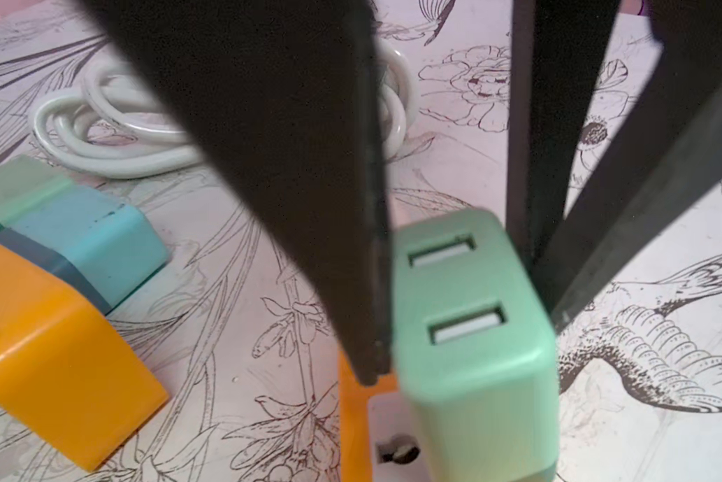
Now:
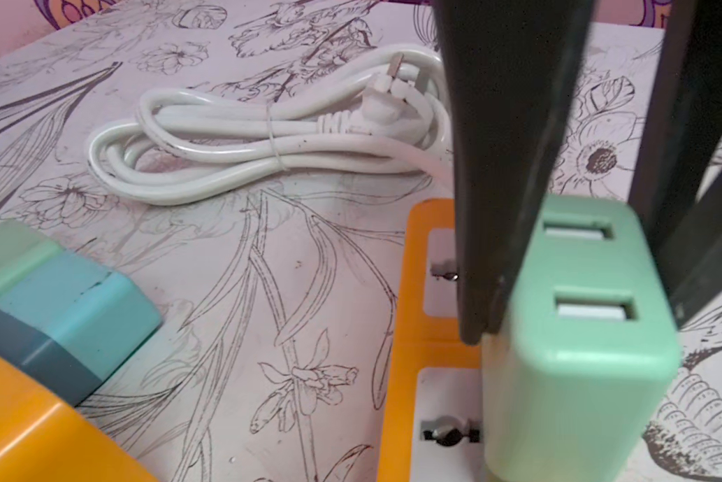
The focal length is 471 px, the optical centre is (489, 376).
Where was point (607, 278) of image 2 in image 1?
moved
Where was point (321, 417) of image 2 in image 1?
[320, 346]
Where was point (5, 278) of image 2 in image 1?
[21, 206]
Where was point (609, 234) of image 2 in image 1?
moved
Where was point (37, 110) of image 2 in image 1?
[46, 65]
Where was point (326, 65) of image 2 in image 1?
hidden
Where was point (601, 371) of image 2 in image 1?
moved
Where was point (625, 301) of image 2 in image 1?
moved
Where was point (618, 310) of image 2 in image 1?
moved
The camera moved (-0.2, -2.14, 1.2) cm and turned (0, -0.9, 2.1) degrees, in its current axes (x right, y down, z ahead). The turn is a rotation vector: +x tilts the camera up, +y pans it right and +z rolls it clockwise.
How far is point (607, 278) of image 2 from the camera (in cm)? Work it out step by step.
In image 1: it moved, so can't triangulate
Depth by eye ≈ 7.6 cm
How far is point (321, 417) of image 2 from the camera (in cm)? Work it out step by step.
In image 1: (320, 346)
Lens distortion: small
With the camera's turn undone = (320, 346) rotated by (0, 0.9, -2.1) degrees = (327, 352)
Parallax in y = 352 - 417 = -65 px
Pixels from centre = 352 - 376 = -24 px
Depth = (focal length · move down - pixels from centre · move ahead) / parallax = (471 · (-2.14) - (-24) · 1.2) / (-65) = (-1007.94 - (-28.8)) / (-65) = -979.14 / (-65) = 15.1 cm
